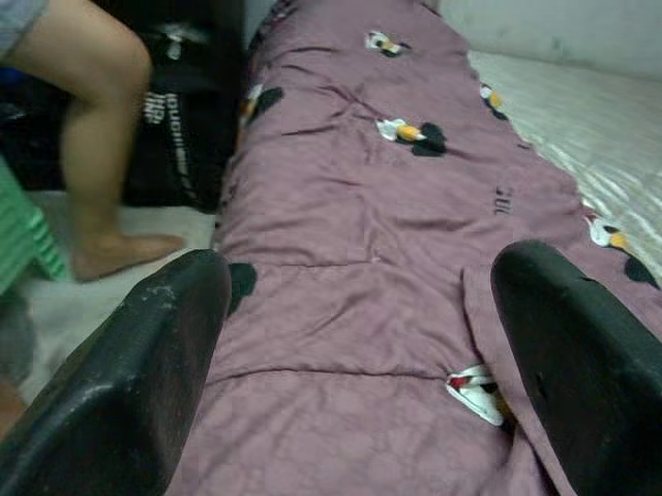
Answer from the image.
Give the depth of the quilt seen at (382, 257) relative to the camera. 434mm.
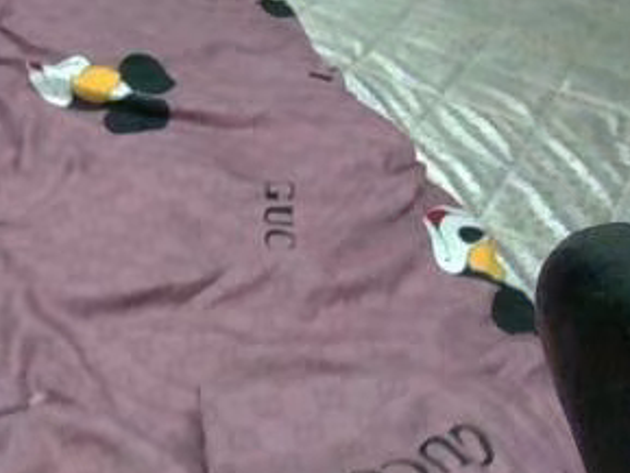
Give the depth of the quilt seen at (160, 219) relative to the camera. 606mm.
